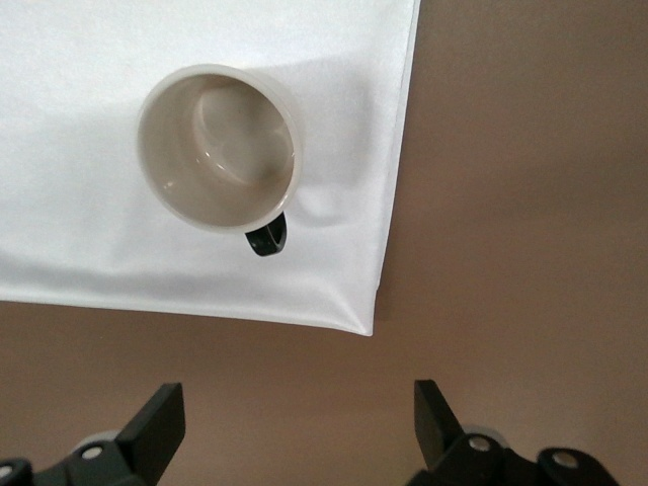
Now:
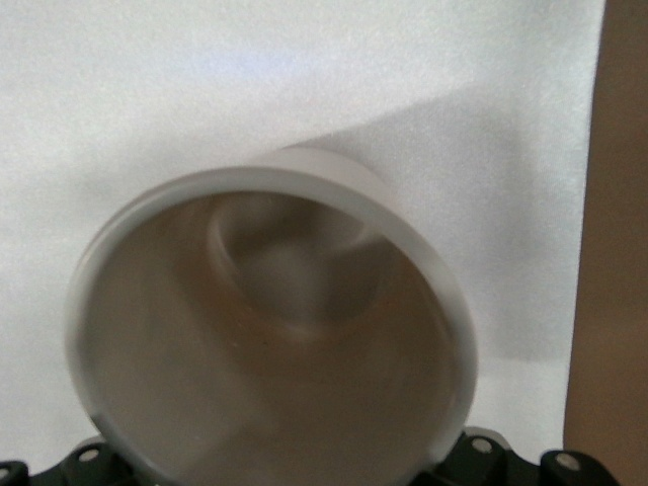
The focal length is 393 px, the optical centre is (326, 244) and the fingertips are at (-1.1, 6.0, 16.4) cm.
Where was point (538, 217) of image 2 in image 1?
[373, 126]
